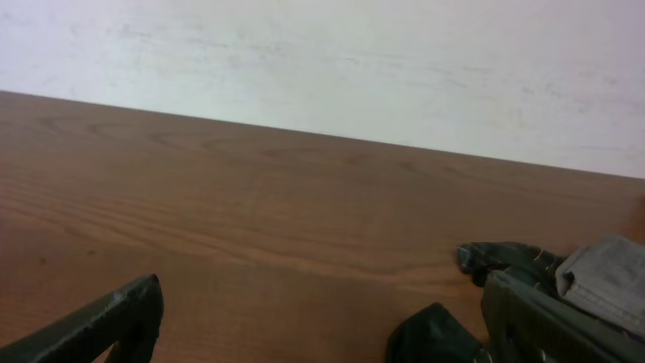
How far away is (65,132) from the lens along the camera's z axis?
0.524 m

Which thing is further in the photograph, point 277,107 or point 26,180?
point 277,107

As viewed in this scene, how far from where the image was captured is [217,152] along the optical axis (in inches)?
20.25

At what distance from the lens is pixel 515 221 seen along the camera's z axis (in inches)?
17.09

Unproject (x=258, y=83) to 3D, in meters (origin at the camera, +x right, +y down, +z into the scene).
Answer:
(-0.109, -0.172, 0.581)

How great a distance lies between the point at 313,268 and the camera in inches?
12.89

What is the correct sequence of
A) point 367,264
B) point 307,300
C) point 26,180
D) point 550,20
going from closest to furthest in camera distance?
point 307,300 < point 367,264 < point 26,180 < point 550,20

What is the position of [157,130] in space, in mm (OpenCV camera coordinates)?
(-279, -85, 562)

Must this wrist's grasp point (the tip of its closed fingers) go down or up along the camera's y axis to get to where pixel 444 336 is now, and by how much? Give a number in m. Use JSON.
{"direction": "down", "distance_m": 0.092}

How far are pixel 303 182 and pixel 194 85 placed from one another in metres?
0.303

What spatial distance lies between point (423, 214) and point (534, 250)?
127mm

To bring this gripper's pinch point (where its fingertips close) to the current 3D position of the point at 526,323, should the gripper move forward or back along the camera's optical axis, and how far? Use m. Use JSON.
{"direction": "back", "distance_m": 0.019}

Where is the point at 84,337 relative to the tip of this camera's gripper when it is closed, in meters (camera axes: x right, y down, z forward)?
(-0.047, -0.003, -0.030)

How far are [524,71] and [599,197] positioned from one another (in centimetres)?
23.3

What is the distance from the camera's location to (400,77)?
1.792ft

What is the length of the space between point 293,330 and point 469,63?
1.579 ft

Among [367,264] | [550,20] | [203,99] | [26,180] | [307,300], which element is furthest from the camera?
[203,99]

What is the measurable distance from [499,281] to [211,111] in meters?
0.610

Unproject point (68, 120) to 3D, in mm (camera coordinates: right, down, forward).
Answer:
(-436, -103, 561)

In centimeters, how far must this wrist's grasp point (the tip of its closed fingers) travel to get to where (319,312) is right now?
20.7

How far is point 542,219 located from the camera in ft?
1.462

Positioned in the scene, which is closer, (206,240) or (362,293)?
(362,293)

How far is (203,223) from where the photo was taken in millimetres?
369

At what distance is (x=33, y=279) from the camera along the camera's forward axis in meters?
0.282

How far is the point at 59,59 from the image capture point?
1.990 feet

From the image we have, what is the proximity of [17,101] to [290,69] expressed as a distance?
52.1 centimetres

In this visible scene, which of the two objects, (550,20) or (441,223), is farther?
(550,20)
